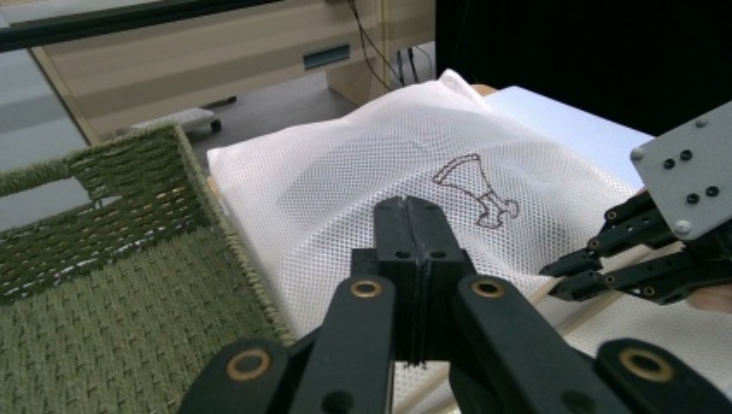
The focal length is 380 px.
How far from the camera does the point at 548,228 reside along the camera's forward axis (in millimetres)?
300

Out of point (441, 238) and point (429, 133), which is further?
point (429, 133)

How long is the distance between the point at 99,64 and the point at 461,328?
1.438 metres

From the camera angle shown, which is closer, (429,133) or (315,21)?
(429,133)

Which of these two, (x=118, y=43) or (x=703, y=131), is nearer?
(x=703, y=131)

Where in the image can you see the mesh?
[363, 173]

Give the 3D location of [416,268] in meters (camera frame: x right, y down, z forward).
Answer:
(0.011, 0.014, 0.085)

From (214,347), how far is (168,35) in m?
1.254

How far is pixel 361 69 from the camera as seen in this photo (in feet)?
5.819

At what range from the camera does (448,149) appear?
13.89 inches

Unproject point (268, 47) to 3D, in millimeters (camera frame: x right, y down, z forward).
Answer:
(-366, -598, 1395)

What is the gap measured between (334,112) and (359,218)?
1.705 metres

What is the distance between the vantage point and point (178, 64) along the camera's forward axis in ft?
4.167

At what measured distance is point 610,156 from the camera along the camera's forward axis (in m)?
0.470

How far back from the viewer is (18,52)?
101.2 cm

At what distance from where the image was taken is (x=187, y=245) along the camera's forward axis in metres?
0.371

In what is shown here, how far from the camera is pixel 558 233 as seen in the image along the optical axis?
0.981 ft

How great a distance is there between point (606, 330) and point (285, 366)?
316 millimetres
